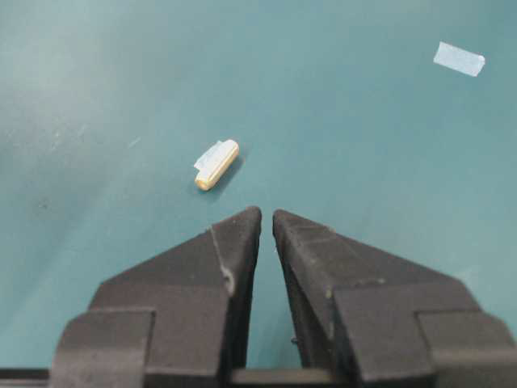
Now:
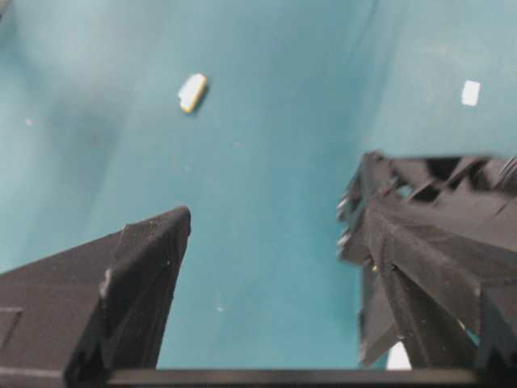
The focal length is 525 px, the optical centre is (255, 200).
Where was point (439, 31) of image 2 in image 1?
out of view
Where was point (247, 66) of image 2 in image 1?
[300, 143]
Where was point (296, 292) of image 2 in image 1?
out of view
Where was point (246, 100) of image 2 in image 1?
[295, 187]
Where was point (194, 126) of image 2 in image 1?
[211, 211]
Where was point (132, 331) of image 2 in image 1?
on the gripper
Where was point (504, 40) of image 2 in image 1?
out of view
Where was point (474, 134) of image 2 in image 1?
out of view
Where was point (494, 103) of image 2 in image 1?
out of view
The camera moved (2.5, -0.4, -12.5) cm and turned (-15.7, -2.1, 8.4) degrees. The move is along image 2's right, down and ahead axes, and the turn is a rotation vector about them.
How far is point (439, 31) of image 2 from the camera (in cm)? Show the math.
In image 1: out of view, so can't triangulate
Estimated depth ~ 36.4 cm
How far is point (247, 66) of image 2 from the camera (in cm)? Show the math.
In image 1: (300, 143)
Lens distortion: small
Without the rotation = (300, 143) rotated by (15.7, 2.1, -8.4) degrees = (303, -19)
Disparity in y = -19 - 66 = -85 px
Pixels from centre = -19 - 200 = -219 px
Depth = (focal length * move down - pixels from centre * move ahead) / disparity = (525 * (-0.4) - (-219) * (-12.5)) / (-85) = (-210 - 2737.5) / (-85) = -2947.5 / (-85) = 34.7 cm
